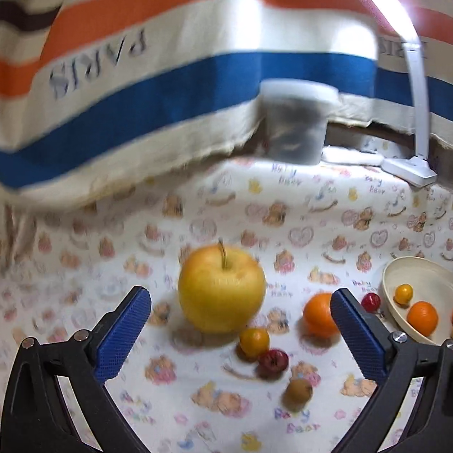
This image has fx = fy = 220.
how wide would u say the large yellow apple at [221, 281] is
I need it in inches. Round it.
Approximately 3 in.
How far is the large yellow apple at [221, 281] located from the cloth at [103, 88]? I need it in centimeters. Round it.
roughly 24 cm
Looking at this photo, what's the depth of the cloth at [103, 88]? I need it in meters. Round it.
The camera is 0.17 m from the cloth at [103, 88].
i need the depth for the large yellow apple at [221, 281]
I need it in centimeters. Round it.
18 cm from the camera.
